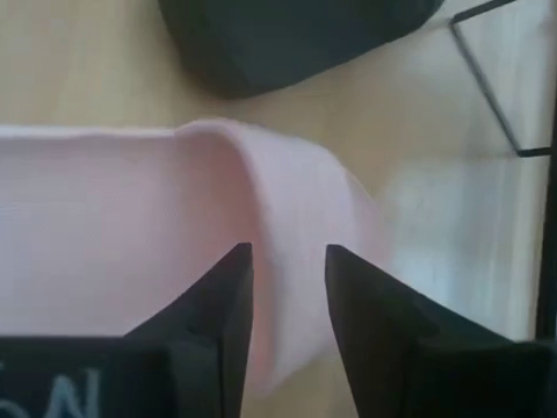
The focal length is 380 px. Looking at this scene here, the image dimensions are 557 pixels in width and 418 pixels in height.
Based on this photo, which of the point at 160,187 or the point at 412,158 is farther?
the point at 412,158

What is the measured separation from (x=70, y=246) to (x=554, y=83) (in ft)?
2.035

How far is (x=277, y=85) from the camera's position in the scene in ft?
0.558

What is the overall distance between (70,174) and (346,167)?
163 millimetres

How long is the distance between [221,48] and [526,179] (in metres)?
0.438

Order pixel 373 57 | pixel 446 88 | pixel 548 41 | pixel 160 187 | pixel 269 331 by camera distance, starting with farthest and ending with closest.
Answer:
1. pixel 548 41
2. pixel 446 88
3. pixel 373 57
4. pixel 160 187
5. pixel 269 331

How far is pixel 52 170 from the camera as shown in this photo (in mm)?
134

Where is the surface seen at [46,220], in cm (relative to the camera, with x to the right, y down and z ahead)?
(-8.5, 0.4, 13.2)

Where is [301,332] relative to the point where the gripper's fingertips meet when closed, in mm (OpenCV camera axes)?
(5, 25, 22)

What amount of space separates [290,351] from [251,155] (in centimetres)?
6.7

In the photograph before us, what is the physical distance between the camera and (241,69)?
0.154 meters

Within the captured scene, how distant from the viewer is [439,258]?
0.325m

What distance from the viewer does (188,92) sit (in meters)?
0.169

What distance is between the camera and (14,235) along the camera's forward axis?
0.126 metres

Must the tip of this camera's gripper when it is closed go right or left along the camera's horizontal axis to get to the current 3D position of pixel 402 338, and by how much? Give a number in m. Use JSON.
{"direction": "right", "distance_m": 0.018}

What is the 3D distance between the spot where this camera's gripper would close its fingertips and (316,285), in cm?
3.5

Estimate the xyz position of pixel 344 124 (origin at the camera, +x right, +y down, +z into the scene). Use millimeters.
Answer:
(41, -54, 243)

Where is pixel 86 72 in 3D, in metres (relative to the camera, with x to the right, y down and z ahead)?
(-0.075, -0.053, 0.140)

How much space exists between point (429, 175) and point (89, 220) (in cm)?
26.3

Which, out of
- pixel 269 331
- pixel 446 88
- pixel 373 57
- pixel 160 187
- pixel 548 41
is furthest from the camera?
pixel 548 41

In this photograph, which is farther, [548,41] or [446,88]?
[548,41]

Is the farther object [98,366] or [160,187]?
[160,187]

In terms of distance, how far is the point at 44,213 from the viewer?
5.19 inches

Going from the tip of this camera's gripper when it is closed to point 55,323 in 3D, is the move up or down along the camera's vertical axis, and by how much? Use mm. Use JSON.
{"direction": "down", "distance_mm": 25}

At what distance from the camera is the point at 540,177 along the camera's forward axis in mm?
487

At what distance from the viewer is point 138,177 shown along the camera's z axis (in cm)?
15.5

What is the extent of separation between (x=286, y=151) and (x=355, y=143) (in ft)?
0.392
